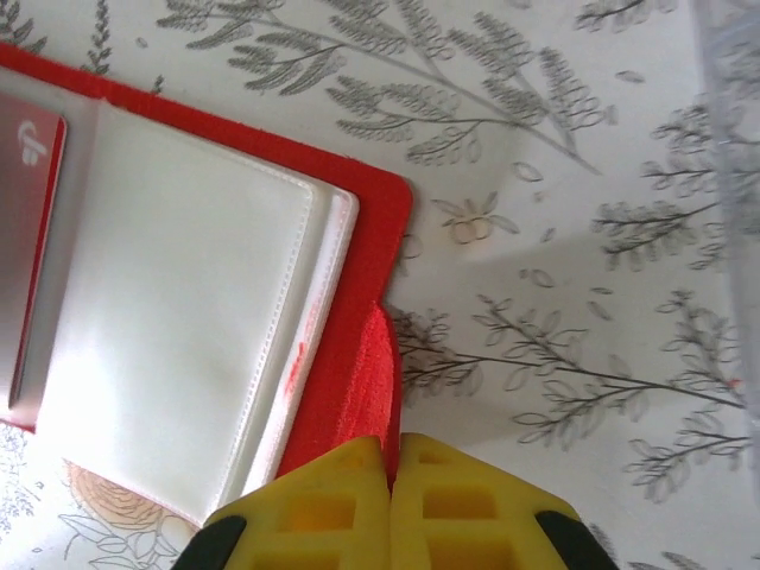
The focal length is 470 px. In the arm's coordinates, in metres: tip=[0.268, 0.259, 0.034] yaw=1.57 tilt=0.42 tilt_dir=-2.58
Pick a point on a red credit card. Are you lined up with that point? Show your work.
Red credit card: at (32, 131)
Where the gripper would land: (408, 420)
Gap right in the picture ≈ -0.096 m
Gap up in the picture ≈ 0.075 m
Picture right, in the arm's axes = (cos(yaw), sin(yaw)) = (cos(1.57), sin(1.57)) = (0.001, 1.000)
Picture up, in the arm's axes = (-sin(yaw), cos(yaw)) = (-1.000, 0.001)
Move = gap right · picture right + gap up · picture up = -0.096 · (0.001, 1.000) + 0.075 · (-1.000, 0.001) = (-0.075, -0.096) m
Target = tip + move = (0.268, 0.259) + (-0.075, -0.096) = (0.193, 0.163) m
Distance to move = √((-0.075)² + (-0.096)²) = 0.122 m
Lined up (within 0.02 m)? 0.122 ≥ 0.02, so no
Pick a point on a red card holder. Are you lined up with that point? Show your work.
Red card holder: at (352, 392)
Where the gripper would land: (408, 420)
Gap right in the picture ≈ -0.014 m
Gap up in the picture ≈ 0.007 m
Picture right, in the arm's axes = (cos(yaw), sin(yaw)) = (cos(1.57), sin(1.57)) = (0.001, 1.000)
Picture up, in the arm's axes = (-sin(yaw), cos(yaw)) = (-1.000, 0.001)
Move = gap right · picture right + gap up · picture up = -0.014 · (0.001, 1.000) + 0.007 · (-1.000, 0.001) = (-0.007, -0.014) m
Target = tip + move = (0.268, 0.259) + (-0.007, -0.014) = (0.261, 0.245) m
Distance to move = √((-0.007)² + (-0.014)²) = 0.016 m
Lined up (within 0.02 m)? 0.016 < 0.02, so yes
